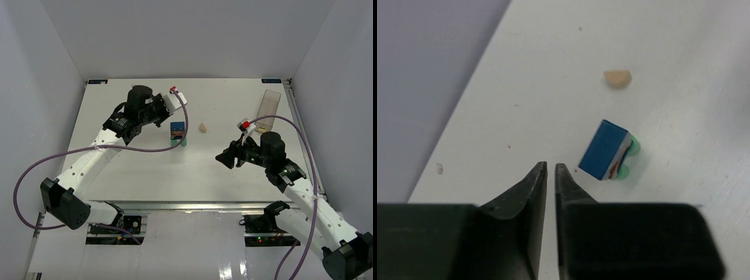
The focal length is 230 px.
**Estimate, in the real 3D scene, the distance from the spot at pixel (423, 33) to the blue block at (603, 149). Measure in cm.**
44.3 cm

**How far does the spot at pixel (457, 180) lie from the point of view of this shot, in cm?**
54.6 cm

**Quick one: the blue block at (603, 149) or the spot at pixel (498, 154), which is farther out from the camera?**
the spot at pixel (498, 154)

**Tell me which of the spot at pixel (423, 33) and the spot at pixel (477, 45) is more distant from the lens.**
the spot at pixel (477, 45)

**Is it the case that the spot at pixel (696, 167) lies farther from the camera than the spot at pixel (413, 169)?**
nope

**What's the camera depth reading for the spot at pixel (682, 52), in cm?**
37.4 cm

